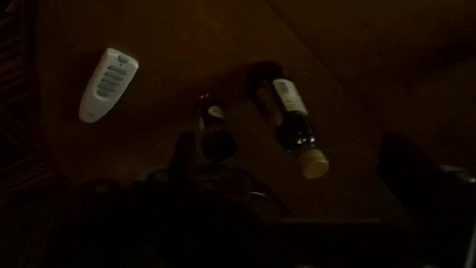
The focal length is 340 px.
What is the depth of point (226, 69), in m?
0.556
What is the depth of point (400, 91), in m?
0.670
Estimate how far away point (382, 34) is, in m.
0.581
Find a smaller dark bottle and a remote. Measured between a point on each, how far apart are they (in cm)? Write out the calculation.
Smaller dark bottle: pixel (217, 141), depth ≈ 49.2 cm
Remote: pixel (112, 77), depth ≈ 49.3 cm
Difference across the image ≈ 17.8 cm
Depth difference = 49.3 - 49.2 = 0.1 cm
Distance = √(difference across the image² + depth difference²) = √(17.8² + 0.1²) = 17.8 cm
